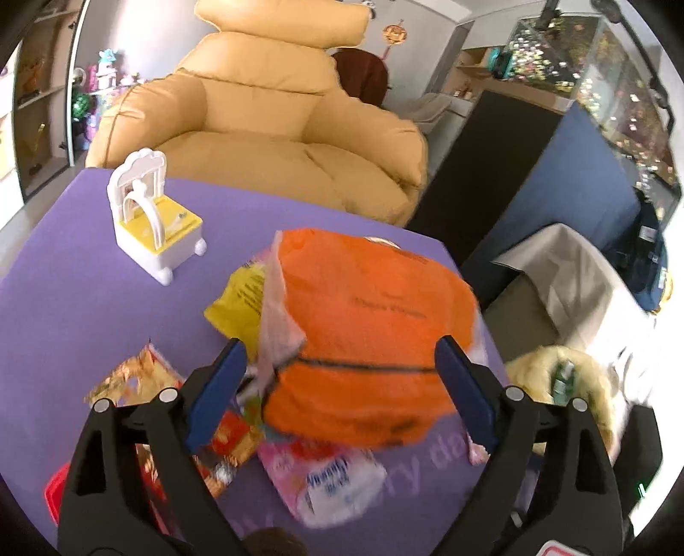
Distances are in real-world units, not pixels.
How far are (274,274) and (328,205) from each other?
14.08 inches

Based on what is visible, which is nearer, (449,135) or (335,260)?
(335,260)

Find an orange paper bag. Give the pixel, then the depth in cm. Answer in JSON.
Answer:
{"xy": [368, 338], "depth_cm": 14.0}

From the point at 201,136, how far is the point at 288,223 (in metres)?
0.401

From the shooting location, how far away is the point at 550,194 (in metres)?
0.446

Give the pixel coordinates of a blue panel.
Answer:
(577, 188)

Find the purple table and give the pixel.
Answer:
(86, 300)

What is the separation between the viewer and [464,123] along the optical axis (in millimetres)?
746

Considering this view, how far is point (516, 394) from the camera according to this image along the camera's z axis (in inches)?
2.46

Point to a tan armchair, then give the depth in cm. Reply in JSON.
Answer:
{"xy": [274, 124], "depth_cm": 67.7}

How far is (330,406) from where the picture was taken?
108 mm

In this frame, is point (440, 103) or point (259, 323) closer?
point (259, 323)

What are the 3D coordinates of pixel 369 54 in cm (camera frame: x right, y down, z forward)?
(21.7, -159.2, 140.5)

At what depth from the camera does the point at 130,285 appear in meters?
0.152

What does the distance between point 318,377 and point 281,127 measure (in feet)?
2.526

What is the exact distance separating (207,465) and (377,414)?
90 millimetres

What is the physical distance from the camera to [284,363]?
10.6 centimetres

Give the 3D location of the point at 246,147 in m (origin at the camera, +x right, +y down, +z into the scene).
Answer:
(-0.199, -0.268, 0.487)

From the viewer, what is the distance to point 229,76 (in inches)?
23.19

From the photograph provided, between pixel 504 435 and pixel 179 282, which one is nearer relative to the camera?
pixel 504 435

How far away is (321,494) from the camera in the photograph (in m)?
0.103
